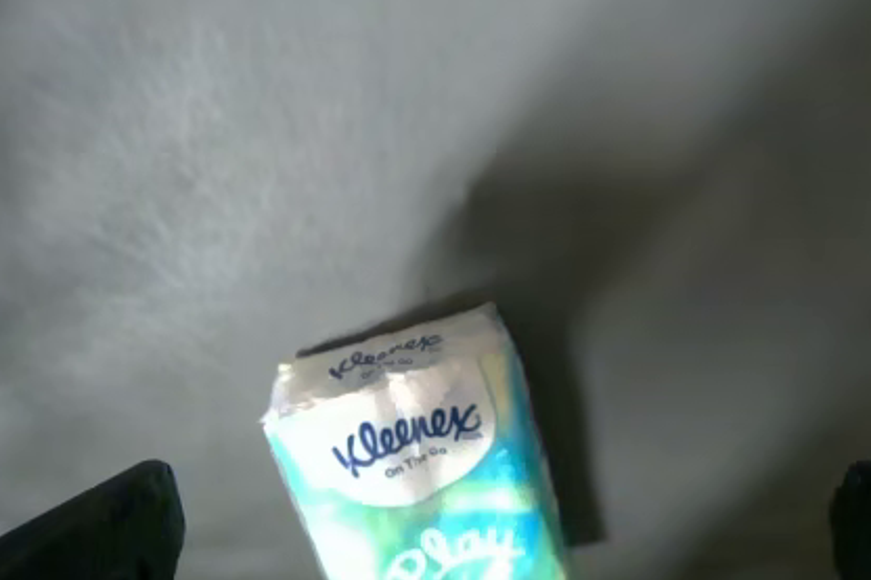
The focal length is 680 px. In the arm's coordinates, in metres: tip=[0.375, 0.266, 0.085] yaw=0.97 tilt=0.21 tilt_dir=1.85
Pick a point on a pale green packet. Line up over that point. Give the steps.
Pale green packet: at (400, 432)
Going straight down, the gripper lands at: (470, 378)
Offset right in the image ≈ -0.014 m
Offset up in the image ≈ -0.010 m
Image right, in the arm's axes = (cos(yaw), sin(yaw)) = (cos(0.97), sin(0.97)) = (0.565, 0.825)
Image up, in the arm's axes = (-sin(yaw), cos(yaw)) = (-0.825, 0.565)
Move = offset right × image right + offset up × image up = -0.014 × (0.565, 0.825) + (-0.010) × (-0.825, 0.565) = (0.000, -0.017) m
New position = tip + move = (0.375, 0.266) + (0.000, -0.017) = (0.375, 0.249) m
Length of the move = √(0.000² + (-0.017)²) = 0.017 m
Already lined up (within 0.02 m)? 0.017 < 0.02, so yes
